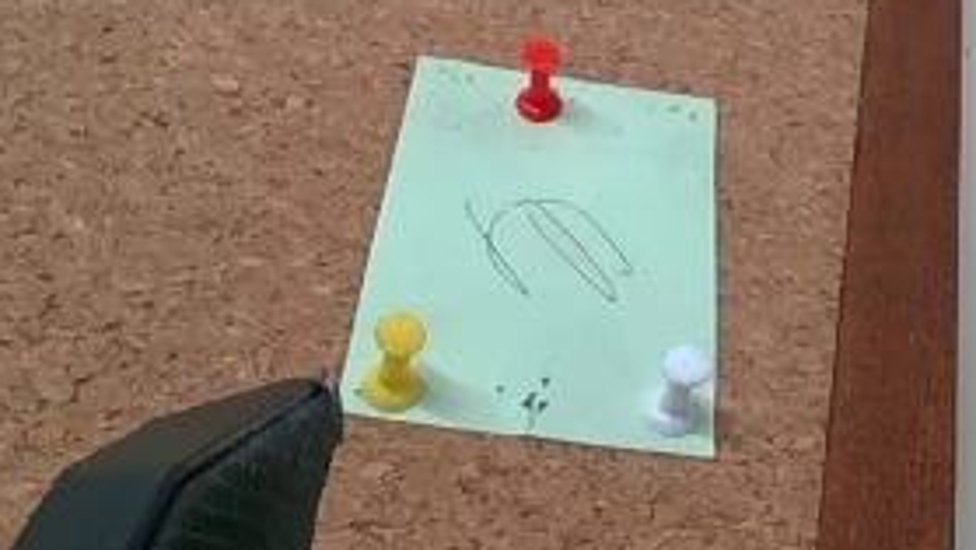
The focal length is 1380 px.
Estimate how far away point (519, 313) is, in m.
0.190
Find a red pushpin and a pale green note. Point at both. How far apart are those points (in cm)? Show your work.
Red pushpin: at (540, 103), depth ≈ 22.0 cm
Pale green note: at (550, 250), depth ≈ 20.0 cm
Gap in the image plane ≈ 2.4 cm
Depth gap = 22.0 − 20.0 = 2.0 cm
Total distance = √(gap in the image plane² + depth gap²) = √(2.4² + 2.0²) = 3.1 cm
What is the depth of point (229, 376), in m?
0.176
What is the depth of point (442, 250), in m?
0.196
